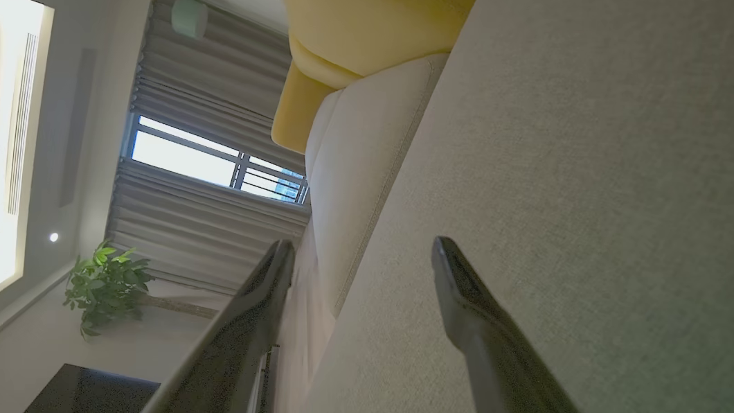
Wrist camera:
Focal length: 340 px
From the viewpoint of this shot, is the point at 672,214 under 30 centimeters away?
Yes
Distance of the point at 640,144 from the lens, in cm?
14.8 centimeters
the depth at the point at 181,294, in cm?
352.6 centimeters
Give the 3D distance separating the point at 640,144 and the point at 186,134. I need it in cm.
401.9 centimeters
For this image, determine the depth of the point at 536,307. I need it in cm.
16.7 centimeters
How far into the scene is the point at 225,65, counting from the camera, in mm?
3315 millimeters
